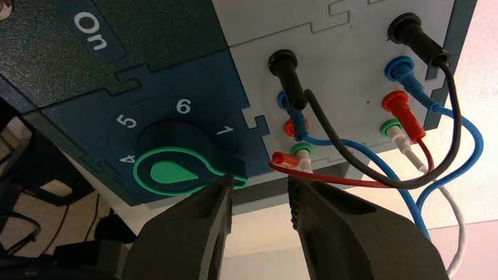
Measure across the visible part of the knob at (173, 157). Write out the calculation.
True size ~ 5.2 cm
Endpoints: (135, 163), (224, 151)
Size in the image = sqrt((224 - 135)**2 + (163 - 151)**2) = 90 px
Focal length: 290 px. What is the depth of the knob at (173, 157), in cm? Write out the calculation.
Depth = focal length * true size / size in the image = 290 * 5.2 / 90 = 16.8 cm
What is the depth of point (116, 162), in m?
0.184
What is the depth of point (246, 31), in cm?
12.9
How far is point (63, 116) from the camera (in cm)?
15.3
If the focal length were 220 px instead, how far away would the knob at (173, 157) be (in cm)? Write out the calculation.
Depth = focal length * true size / size in the image = 220 * 5.2 / 90 = 12.7 cm
